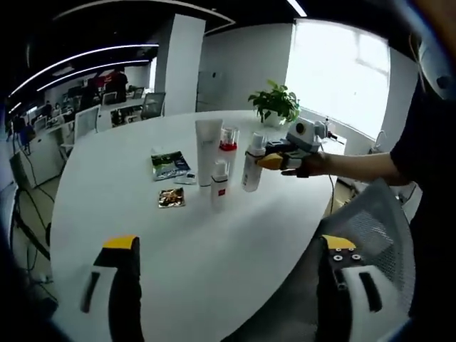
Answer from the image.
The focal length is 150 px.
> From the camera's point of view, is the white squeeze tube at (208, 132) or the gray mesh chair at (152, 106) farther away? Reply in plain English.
the gray mesh chair
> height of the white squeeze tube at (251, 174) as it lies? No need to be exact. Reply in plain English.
It's 178 mm tall.
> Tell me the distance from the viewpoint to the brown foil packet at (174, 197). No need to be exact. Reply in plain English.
I'd estimate 345 mm.
